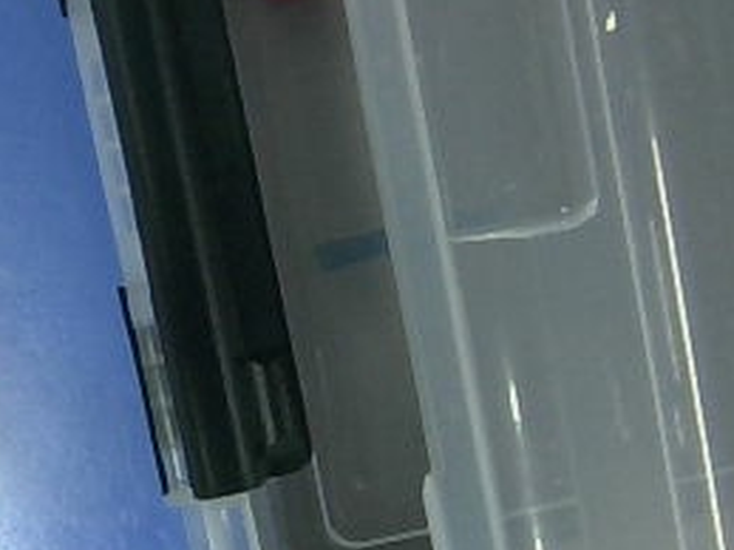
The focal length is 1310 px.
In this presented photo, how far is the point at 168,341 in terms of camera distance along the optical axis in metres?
0.317

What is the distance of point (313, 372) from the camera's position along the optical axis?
0.488m

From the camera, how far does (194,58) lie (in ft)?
1.046

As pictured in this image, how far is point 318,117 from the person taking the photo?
0.485 meters

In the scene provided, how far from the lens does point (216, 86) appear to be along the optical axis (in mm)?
322

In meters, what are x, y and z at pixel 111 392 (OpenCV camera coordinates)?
(-0.095, 0.044, 0.481)

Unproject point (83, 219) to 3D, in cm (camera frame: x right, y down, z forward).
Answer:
(-10.4, -2.1, 47.7)

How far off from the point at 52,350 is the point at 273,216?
9.6 cm

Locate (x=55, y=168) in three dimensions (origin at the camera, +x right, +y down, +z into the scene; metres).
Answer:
(-0.114, -0.040, 0.475)

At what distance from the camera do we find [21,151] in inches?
18.60

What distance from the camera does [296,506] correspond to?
1.603 ft

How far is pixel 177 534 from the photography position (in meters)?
0.487

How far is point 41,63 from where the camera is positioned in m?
0.473
